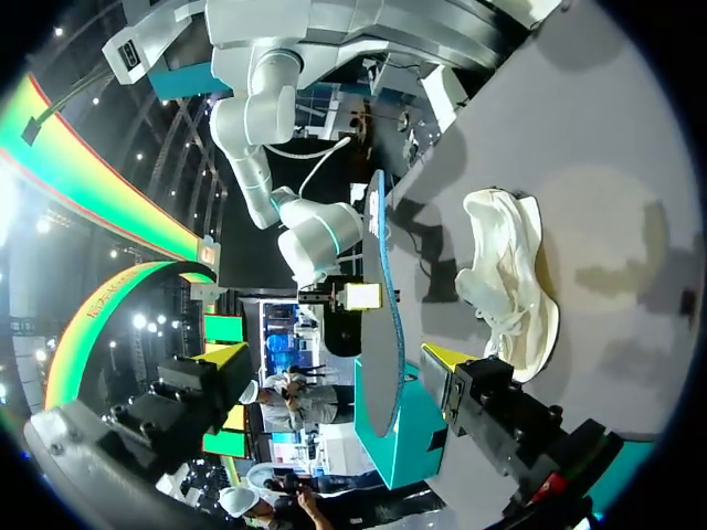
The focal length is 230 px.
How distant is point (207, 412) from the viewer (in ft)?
0.187

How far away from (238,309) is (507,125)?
6.617 metres

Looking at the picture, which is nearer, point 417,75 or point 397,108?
point 417,75

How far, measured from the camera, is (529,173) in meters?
0.268

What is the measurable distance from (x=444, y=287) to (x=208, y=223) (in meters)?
7.148

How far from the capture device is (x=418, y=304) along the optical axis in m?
0.648

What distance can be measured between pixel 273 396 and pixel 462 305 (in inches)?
65.50

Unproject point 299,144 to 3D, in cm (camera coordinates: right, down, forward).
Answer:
(-58.1, -152.9, 265.6)

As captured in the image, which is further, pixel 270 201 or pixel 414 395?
pixel 270 201

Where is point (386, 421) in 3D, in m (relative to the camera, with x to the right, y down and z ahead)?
(0.033, 0.130, 0.160)

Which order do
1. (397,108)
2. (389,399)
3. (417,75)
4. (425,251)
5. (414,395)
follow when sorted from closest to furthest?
(389,399), (414,395), (425,251), (417,75), (397,108)

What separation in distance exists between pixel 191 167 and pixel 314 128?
135.98 inches

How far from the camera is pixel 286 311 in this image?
5.791 metres

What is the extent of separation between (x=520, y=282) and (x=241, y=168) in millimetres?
624

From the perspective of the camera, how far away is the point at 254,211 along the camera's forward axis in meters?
0.713

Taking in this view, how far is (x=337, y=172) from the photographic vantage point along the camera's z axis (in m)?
2.701

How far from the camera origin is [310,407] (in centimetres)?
162.1

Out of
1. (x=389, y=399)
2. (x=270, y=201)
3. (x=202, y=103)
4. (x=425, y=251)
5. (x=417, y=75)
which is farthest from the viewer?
(x=202, y=103)

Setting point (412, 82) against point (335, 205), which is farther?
point (412, 82)

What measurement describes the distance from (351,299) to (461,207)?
37.7 cm

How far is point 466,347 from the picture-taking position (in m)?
0.426

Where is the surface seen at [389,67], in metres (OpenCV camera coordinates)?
(0.219, -0.985, 0.848)

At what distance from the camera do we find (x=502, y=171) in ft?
1.081
